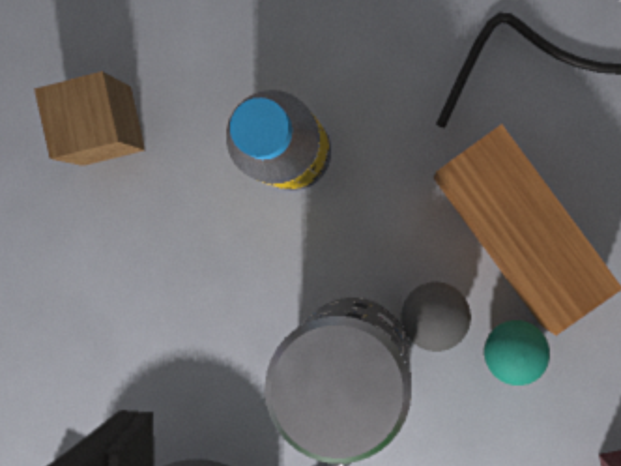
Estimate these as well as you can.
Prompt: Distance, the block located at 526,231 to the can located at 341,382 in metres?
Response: 0.141

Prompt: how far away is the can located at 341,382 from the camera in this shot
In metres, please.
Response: 0.345

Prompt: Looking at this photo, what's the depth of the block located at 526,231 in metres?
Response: 0.394

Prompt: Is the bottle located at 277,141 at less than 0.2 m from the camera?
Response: no

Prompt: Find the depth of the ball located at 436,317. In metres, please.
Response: 0.405

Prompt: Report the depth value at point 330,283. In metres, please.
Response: 0.457

